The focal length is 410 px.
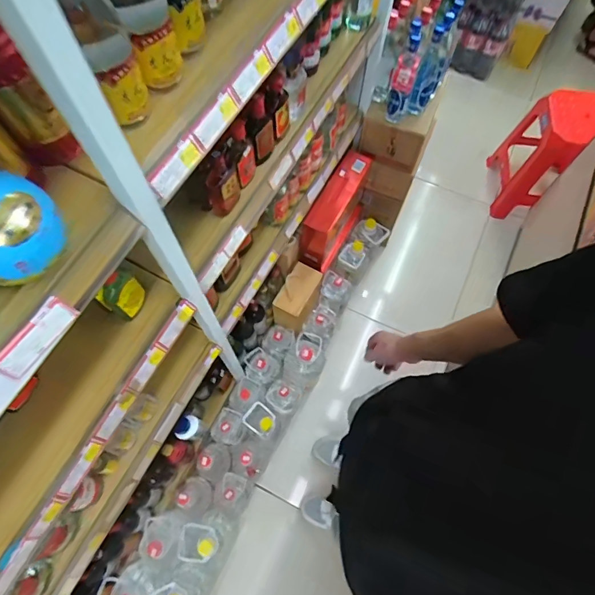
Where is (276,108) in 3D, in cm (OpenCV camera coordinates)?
(-4.2, -38.1, 82.5)

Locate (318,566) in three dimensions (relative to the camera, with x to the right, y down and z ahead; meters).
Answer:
(0.087, 1.088, 1.657)

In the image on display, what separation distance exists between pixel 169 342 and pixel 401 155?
1005 millimetres

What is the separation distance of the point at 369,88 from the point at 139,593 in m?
1.710

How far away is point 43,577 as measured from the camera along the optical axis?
82.3cm

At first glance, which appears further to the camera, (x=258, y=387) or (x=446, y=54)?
(x=258, y=387)

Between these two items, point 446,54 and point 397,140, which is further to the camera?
point 397,140

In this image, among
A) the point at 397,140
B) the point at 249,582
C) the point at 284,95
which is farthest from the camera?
the point at 249,582

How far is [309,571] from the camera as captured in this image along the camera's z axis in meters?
1.647

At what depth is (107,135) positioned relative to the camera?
38.5 cm

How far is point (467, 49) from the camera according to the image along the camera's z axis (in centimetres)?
198.7

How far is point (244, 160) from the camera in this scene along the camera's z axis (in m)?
0.793

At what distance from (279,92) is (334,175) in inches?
19.56

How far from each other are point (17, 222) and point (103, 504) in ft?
2.470

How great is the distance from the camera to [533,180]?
164.7 centimetres

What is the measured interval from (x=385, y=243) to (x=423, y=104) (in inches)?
24.95

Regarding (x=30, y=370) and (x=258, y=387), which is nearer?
(x=30, y=370)

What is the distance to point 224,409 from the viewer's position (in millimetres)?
1423

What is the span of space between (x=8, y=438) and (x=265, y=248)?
0.715 meters

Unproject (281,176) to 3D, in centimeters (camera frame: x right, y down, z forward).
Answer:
(-3.8, -27.9, 94.6)

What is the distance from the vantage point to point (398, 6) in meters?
1.099

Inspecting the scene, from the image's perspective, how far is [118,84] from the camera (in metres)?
0.470

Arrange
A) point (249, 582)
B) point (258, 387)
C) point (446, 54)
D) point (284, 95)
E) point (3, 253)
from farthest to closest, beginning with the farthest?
1. point (249, 582)
2. point (258, 387)
3. point (446, 54)
4. point (284, 95)
5. point (3, 253)
